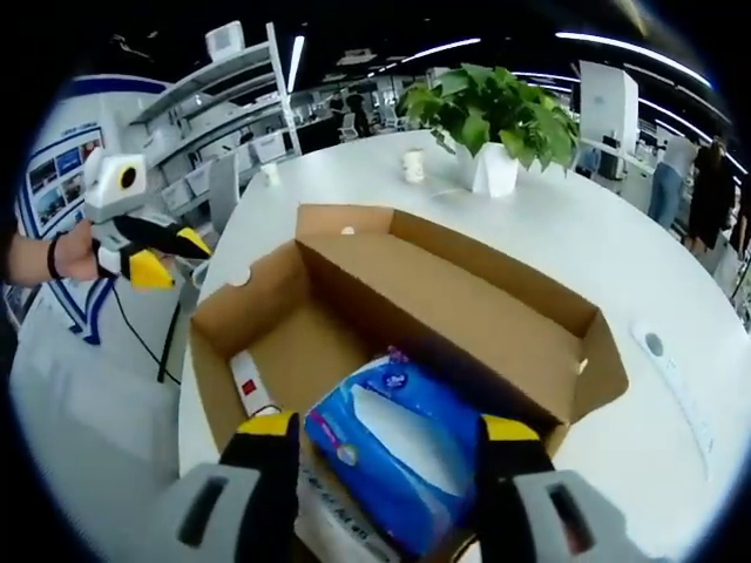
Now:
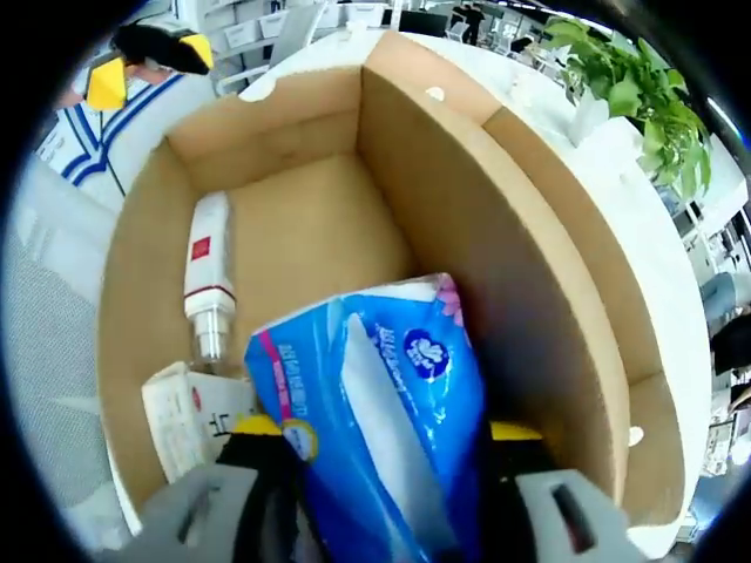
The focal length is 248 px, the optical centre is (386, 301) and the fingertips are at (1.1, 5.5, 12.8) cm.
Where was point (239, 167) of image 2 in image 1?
[247, 330]
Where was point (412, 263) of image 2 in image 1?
[376, 344]
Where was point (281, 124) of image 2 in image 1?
[262, 294]
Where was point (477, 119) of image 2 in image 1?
[383, 228]
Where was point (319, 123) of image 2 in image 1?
[285, 284]
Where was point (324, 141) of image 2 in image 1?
[293, 295]
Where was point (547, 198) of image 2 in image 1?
[455, 262]
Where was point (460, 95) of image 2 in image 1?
[365, 220]
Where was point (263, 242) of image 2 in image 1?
[285, 373]
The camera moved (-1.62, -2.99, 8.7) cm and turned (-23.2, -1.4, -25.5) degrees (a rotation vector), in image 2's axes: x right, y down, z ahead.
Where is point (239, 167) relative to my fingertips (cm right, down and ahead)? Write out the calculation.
Match in image 1: (247, 330)
Lens distortion: too large to triangulate
Depth by eye ≈ 14.9 cm
Right of the camera ≈ -11.6 cm
Down from the camera ≈ -10.7 cm
Offset = (right, down, depth) - fingertips = (-11.6, -10.7, 14.9) - (1.1, 5.5, 12.8) = (-12.7, -16.2, 2.1) cm
If I closed now, would that point be between the fingertips? no
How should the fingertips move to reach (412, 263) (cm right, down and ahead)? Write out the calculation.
Match in image 1: (376, 344)
Lens distortion: small
Without the rotation = (376, 344) rotated by (23.2, 1.4, 25.5) degrees = (387, 238)
Disparity in x = 387 - 412 = -25 px
Pixels from centre = 387 - 386 = 1 px
Depth = (focal length · move right - pixels from centre · move ahead) / disparity = (248 · (-1.62) - 1 · 8.7) / (-25) = (-401.76 - 8.7) / (-25) = -410.46 / (-25) = 16.4 cm
Right of the camera = (x - centre x) · depth / focal length = (412 - 386) · 16.4 / 248 = 1.7 cm
Down from the camera = (y - centre y) · depth / focal length = (263 - 301) · 16.4 / 248 = -2.5 cm
Offset = (right, down, depth) - fingertips = (1.7, -2.5, 16.4) - (1.1, 5.5, 12.8) = (0.6, -8.0, 3.6) cm
If I closed now, would that point be between the fingertips? no
